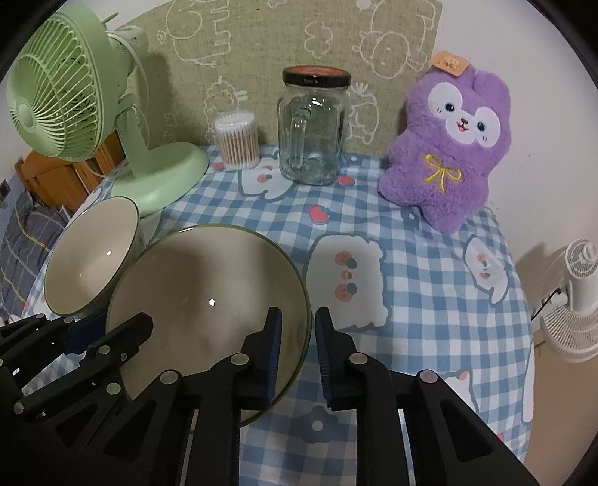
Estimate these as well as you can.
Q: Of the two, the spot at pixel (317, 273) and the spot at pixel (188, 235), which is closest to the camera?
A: spot at pixel (188, 235)
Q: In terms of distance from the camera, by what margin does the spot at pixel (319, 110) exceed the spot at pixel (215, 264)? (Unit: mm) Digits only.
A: 40
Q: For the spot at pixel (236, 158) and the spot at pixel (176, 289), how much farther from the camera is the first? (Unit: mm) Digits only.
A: 139
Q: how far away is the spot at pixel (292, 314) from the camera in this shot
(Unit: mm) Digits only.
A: 122
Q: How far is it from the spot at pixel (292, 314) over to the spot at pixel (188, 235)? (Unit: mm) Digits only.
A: 88
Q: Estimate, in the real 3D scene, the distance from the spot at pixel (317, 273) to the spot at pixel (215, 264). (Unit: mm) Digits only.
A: 91
